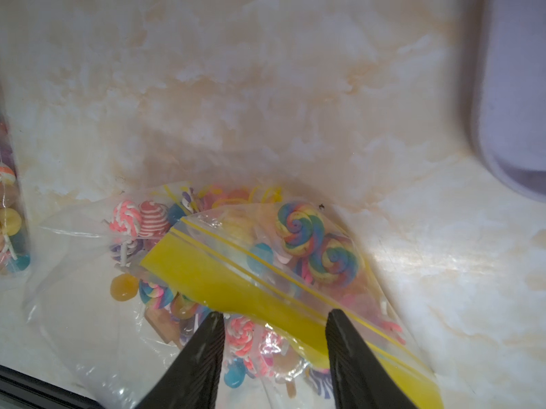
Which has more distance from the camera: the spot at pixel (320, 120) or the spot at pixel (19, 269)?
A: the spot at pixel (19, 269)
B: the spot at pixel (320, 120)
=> A
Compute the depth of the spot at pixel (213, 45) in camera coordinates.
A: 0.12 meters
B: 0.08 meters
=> A
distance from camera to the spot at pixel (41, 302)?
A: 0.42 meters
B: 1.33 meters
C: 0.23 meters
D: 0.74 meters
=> C
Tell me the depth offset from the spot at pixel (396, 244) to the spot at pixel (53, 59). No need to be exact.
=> 0.02 meters
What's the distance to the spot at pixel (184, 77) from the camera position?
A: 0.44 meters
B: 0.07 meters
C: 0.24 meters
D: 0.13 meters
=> D
